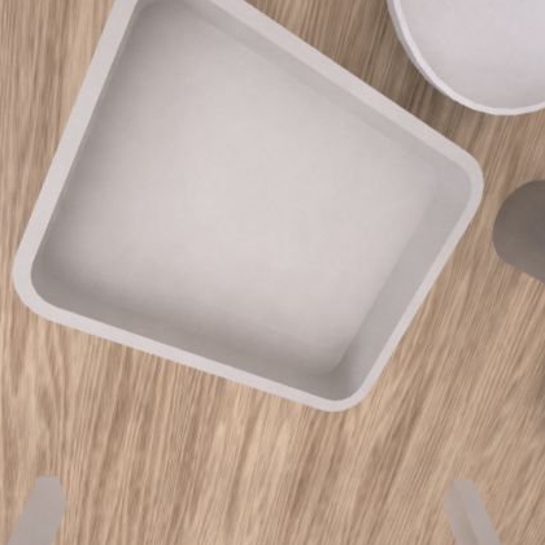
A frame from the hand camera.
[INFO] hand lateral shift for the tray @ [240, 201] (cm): left 0.9
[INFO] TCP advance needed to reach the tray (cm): 16.9
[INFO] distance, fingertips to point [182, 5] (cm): 21.5
